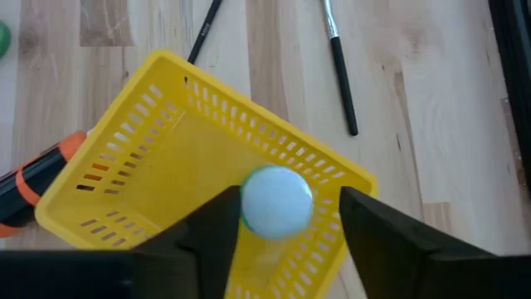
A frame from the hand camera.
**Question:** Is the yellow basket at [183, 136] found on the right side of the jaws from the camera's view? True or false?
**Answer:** false

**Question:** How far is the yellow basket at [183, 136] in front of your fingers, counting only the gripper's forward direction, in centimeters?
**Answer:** roughly 9.8 cm

